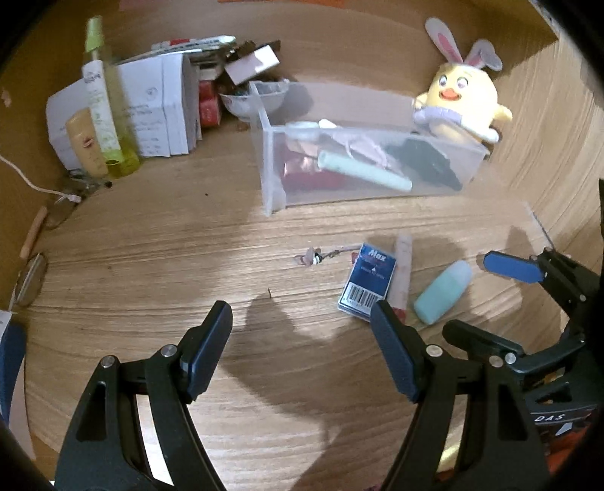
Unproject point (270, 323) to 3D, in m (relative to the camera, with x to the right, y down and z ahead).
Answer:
(-0.020, 0.049, 0.137)

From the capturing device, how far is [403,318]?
0.430 ft

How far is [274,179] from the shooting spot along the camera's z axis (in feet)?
0.554

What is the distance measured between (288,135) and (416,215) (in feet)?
0.495

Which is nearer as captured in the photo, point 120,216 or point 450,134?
point 120,216

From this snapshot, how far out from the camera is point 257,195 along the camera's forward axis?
0.210 meters

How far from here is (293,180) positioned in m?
0.176

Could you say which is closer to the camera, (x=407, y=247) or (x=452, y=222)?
(x=407, y=247)

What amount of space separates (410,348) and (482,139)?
0.401 metres

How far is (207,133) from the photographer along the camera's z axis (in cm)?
29.0

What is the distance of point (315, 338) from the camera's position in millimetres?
133

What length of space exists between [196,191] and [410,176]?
0.212m

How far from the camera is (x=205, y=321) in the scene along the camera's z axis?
0.303 feet

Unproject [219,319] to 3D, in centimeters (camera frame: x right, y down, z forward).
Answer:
(-3.7, 3.4, 9.6)

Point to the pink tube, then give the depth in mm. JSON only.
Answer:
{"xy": [401, 277], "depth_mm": 149}

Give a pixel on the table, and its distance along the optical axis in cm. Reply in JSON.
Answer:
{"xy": [150, 264], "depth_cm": 15.3}

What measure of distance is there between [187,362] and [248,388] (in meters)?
0.061

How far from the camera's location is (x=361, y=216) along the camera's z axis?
0.204 meters

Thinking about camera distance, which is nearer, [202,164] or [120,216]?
[120,216]
